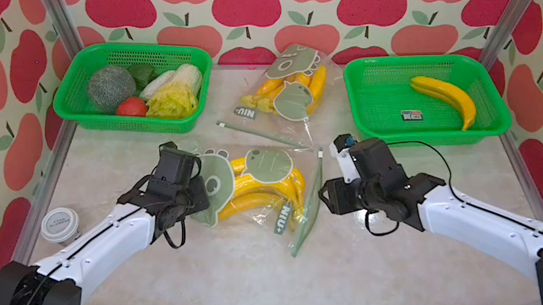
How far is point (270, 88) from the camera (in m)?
1.108
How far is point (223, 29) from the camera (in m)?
1.176
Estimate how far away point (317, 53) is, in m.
1.127
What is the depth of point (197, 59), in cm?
113.7
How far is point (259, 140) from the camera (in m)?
1.049
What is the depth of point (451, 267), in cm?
87.1
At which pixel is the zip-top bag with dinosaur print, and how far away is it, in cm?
(260, 185), 88.4 cm
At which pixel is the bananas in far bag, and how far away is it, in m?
(263, 98), 1.089 m
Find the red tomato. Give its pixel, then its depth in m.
(133, 106), 1.058 m
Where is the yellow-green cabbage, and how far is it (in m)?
(173, 94), 1.028 m
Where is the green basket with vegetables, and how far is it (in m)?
(130, 86), 1.080 m
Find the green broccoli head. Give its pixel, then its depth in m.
(109, 85), 1.048 m
